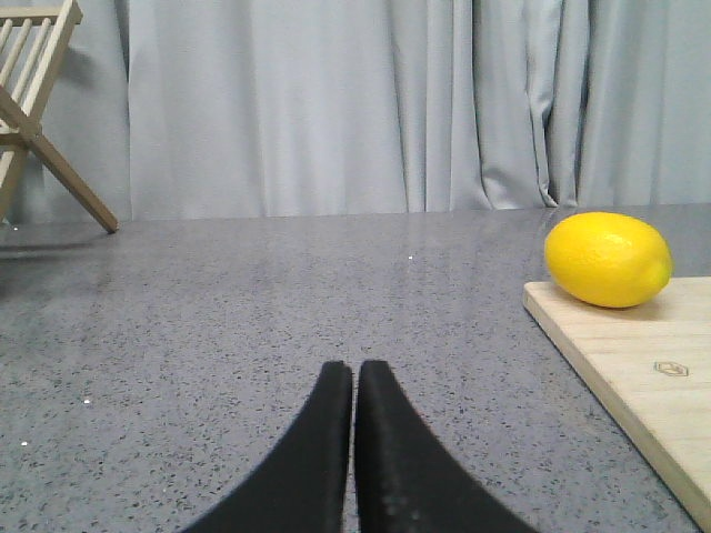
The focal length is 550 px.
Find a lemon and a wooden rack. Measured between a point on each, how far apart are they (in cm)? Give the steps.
Lemon: at (608, 259), depth ~ 35.4 cm
Wooden rack: at (39, 106), depth ~ 54.1 cm
Offset across the image ~ 49.3 cm
Depth offset = 54.1 - 35.4 = 18.7 cm
Distance = sqrt(offset across the image**2 + depth offset**2) = sqrt(49.3**2 + 18.7**2) = 52.7 cm
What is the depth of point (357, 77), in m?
0.711
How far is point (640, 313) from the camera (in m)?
0.373
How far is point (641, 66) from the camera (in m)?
0.737
